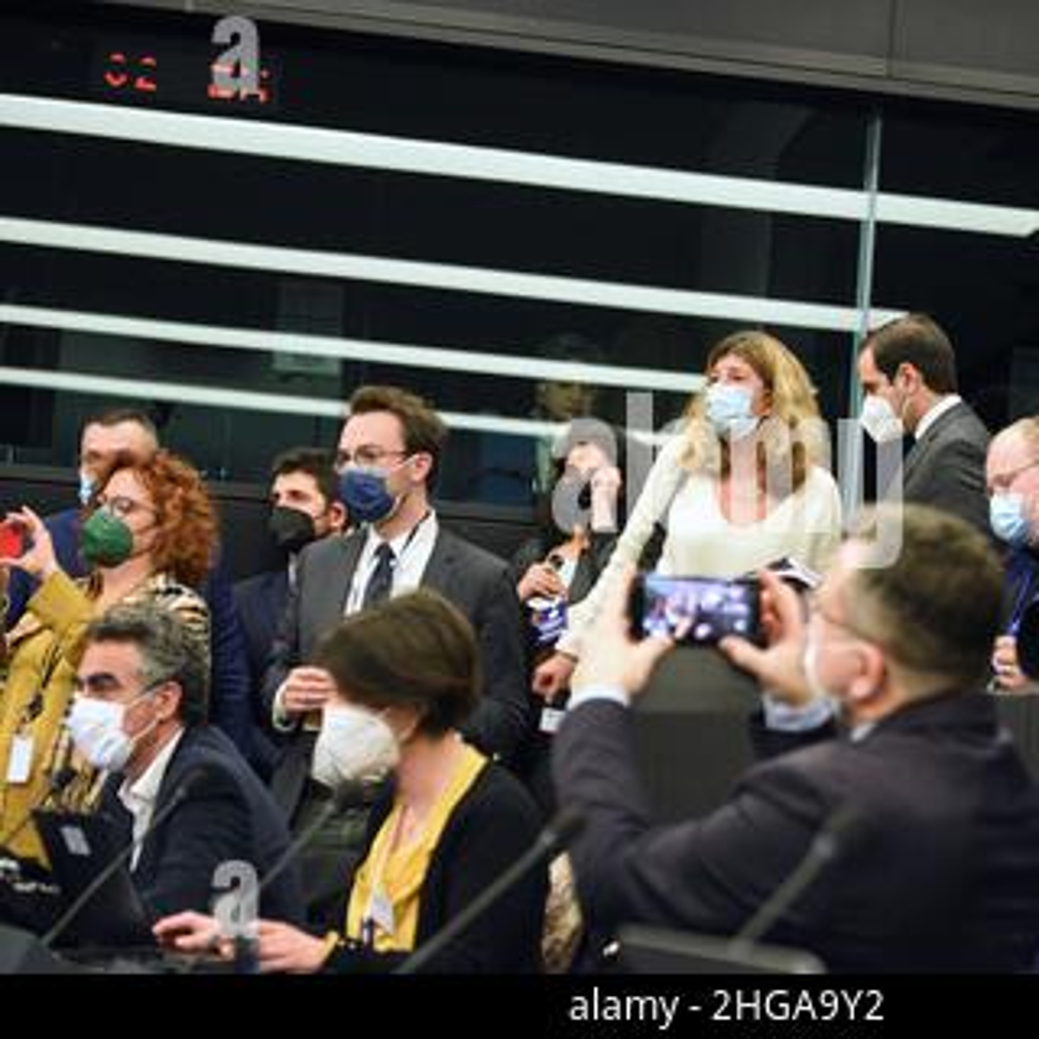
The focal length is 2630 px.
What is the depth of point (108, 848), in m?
4.262
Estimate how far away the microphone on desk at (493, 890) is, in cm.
301.8
